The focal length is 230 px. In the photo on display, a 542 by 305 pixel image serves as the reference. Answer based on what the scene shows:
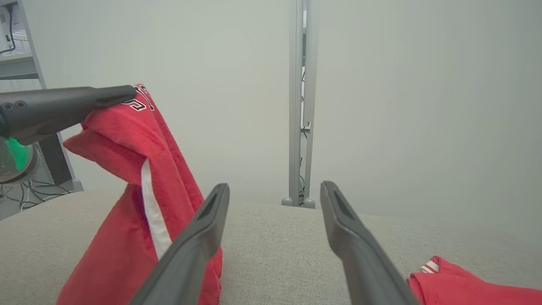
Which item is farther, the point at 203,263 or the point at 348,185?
the point at 348,185

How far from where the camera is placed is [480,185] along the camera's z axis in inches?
24.42

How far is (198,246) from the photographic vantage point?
0.07 meters

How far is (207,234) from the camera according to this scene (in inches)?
3.12

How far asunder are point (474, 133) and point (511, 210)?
0.852ft

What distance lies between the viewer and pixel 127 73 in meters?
0.78

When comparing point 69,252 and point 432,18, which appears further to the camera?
point 432,18

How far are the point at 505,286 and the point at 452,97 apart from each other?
1.592ft

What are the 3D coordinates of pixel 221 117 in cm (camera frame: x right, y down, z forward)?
(-16.6, -11.5, 75.9)

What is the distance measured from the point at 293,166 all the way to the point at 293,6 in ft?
1.55

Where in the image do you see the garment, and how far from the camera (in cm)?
[139,183], 17.0 cm

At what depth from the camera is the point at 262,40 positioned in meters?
0.66

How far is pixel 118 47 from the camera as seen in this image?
0.76 meters

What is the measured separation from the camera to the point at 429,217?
0.69 metres

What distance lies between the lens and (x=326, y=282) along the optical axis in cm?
28.6

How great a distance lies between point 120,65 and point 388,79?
33.99 inches

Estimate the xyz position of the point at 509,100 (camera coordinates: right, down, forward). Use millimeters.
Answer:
(594, -130, 539)

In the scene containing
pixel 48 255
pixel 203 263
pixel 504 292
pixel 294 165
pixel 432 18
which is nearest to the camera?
pixel 203 263
